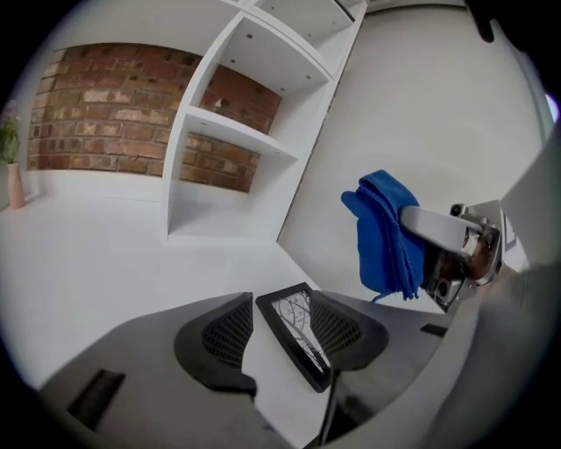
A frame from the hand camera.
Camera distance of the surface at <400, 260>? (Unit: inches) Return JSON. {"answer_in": 4.0}
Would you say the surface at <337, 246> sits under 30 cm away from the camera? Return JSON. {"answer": false}
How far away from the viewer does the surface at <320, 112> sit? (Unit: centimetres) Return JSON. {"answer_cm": 27.7}
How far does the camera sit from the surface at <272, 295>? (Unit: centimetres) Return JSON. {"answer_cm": 19.1}
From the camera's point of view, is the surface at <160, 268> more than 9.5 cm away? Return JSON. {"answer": true}
